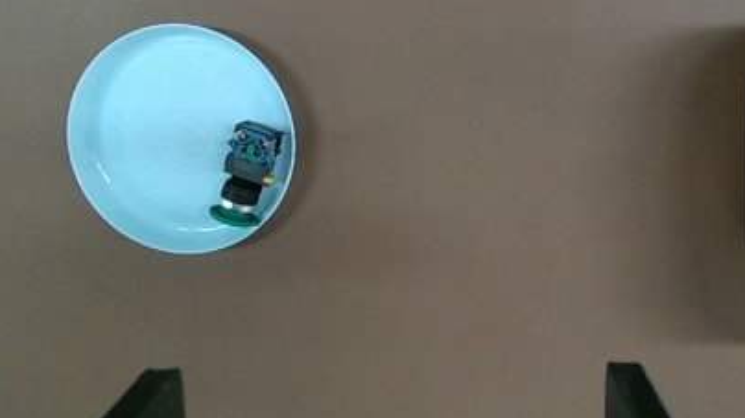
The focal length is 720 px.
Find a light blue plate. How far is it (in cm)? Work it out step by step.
Location: (157, 102)
Edges: (180, 24), (180, 253)
Span in the image = 253 − 24 = 229 px
True span ≈ 18.4 cm
Distance = focal length × true span ÷ span in the image = 720 × 18.4 ÷ 229 = 57.9 cm
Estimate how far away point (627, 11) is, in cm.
54.7
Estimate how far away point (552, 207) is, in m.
0.571
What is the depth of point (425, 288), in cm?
58.6
